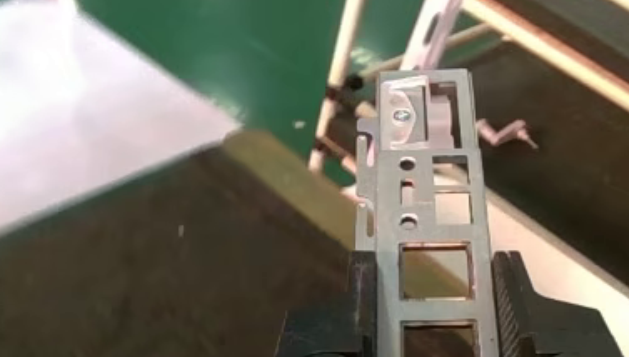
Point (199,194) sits fifty centimetres from the camera.
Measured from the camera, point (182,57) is one hundred ninety-six centimetres away.
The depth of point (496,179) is one hundred twenty-five centimetres.
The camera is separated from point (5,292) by forty-one centimetres.
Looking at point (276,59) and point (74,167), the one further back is point (276,59).
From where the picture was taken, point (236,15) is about two hundred thirteen centimetres away.
